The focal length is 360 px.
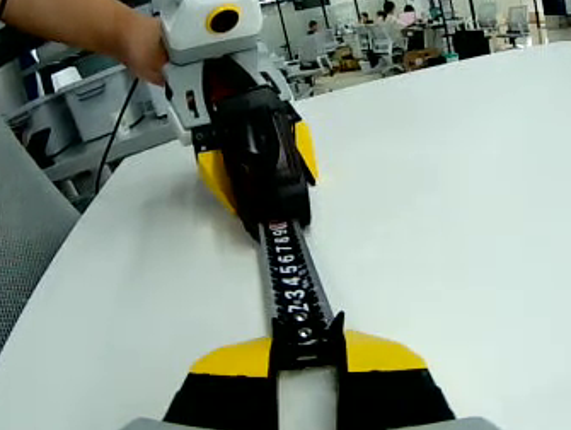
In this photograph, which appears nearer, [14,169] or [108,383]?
[108,383]

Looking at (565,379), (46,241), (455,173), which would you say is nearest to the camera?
(565,379)

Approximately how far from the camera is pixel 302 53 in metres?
4.768

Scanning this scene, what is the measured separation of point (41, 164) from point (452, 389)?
1364 millimetres

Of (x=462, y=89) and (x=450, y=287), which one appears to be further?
(x=462, y=89)

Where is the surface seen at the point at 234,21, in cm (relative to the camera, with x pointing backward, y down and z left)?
(-22.5, -13.4, 3.8)

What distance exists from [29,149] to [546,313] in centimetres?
144.1

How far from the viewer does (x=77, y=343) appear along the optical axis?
0.538 feet

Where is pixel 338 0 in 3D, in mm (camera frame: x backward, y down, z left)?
(-4899, -3331, -799)

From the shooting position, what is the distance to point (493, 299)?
0.126 m

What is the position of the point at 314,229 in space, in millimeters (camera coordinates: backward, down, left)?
(-218, 9, -17)

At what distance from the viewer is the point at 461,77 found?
0.515m

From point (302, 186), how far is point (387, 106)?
0.978ft

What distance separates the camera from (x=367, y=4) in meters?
4.856

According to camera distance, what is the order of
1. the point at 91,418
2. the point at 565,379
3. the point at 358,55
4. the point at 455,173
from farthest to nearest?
the point at 358,55
the point at 455,173
the point at 91,418
the point at 565,379

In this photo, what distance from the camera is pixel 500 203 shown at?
0.181 metres

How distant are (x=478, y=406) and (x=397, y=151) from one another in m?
0.238

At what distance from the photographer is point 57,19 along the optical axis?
25.8 centimetres

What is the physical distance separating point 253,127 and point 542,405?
0.189 meters

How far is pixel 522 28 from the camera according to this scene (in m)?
3.930

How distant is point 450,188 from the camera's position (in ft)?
0.702

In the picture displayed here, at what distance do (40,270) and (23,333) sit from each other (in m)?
0.117

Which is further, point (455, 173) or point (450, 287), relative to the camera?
point (455, 173)
